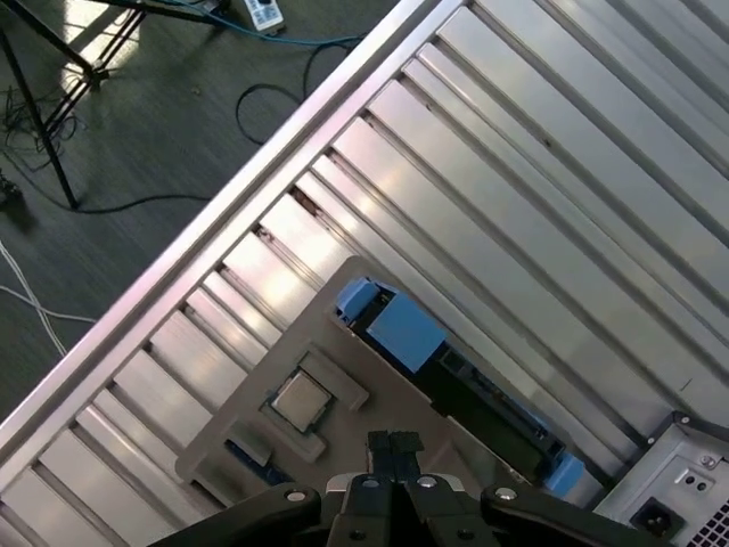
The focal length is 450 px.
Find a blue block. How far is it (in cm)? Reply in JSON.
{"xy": [406, 331], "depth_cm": 18.0}
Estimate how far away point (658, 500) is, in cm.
30.7
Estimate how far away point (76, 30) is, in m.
1.177
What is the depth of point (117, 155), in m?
1.175
